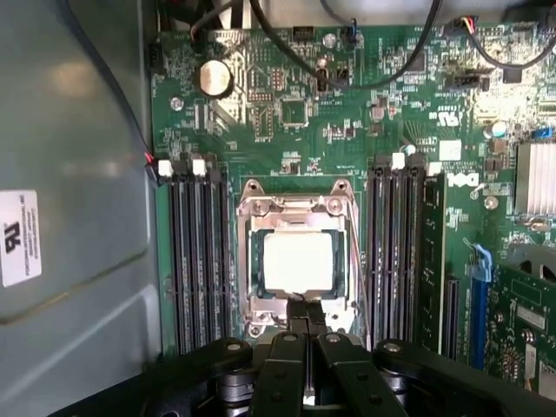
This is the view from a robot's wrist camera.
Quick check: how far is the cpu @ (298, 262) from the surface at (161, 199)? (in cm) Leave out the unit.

9.5

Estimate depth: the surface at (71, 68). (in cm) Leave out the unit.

13.8

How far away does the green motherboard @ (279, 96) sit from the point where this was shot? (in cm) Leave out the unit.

21.1

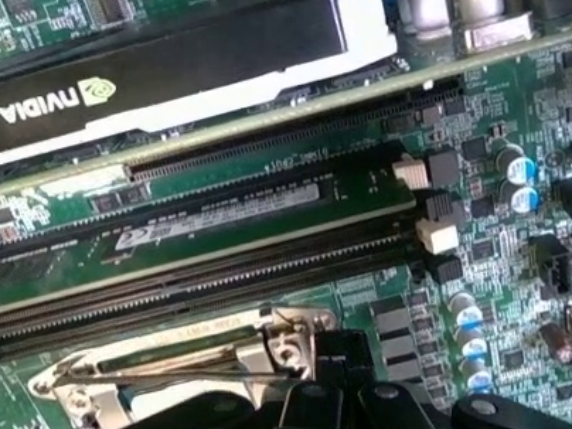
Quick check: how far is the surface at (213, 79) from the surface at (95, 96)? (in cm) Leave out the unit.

1.6

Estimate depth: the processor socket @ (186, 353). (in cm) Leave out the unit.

18.0

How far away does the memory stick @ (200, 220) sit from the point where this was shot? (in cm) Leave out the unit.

14.4

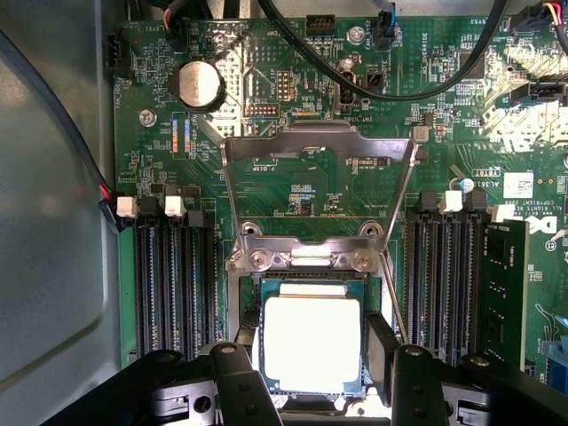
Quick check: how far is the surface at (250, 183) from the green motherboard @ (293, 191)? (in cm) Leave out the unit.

2.0

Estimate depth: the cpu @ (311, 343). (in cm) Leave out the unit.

15.5

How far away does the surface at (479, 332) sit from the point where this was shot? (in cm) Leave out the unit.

15.5

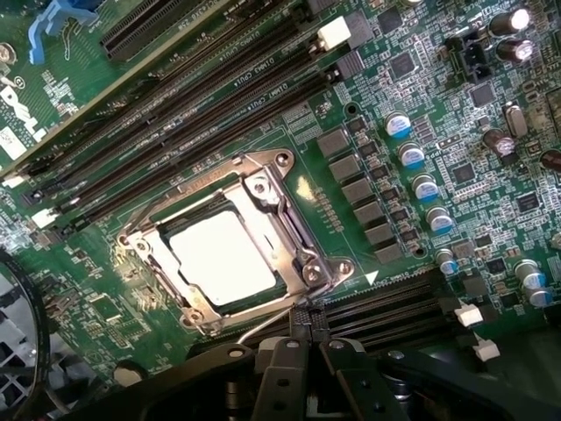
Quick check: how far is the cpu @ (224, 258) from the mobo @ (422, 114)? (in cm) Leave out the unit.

10.1

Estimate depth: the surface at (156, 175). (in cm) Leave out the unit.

15.4

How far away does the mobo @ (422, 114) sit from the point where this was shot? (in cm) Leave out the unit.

12.4

